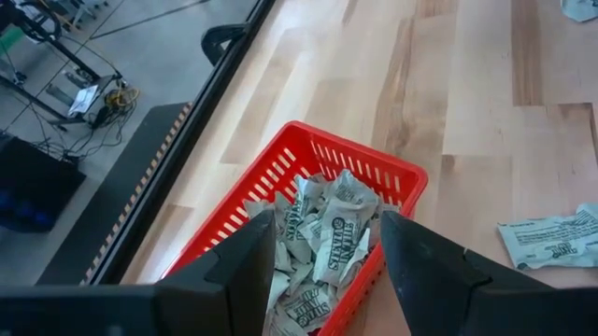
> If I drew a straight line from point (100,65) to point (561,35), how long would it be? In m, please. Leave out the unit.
3.465
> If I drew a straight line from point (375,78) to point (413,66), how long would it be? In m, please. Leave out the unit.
0.036
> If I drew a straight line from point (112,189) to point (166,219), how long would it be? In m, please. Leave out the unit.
1.917
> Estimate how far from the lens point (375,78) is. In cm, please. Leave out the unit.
29.5
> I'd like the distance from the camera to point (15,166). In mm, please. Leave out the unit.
1834
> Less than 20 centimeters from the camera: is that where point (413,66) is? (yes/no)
No.
